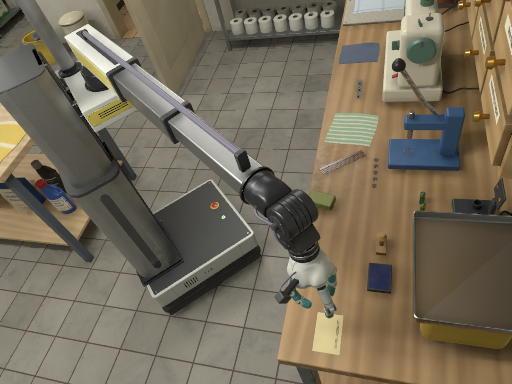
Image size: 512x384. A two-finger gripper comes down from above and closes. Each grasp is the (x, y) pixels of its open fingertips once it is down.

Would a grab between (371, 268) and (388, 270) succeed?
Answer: No

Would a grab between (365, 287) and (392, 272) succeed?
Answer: No

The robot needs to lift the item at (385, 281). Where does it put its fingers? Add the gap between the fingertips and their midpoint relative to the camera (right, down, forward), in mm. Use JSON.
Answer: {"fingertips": [[363, 275], [396, 279]], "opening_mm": 84, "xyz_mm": [329, 227, 1080]}

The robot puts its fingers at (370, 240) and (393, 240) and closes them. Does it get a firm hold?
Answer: Yes

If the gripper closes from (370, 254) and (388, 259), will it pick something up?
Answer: No

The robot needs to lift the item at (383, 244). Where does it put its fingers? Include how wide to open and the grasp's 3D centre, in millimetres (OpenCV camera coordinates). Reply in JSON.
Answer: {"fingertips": [[372, 241], [390, 242]], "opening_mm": 46, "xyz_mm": [344, 137, 1112]}

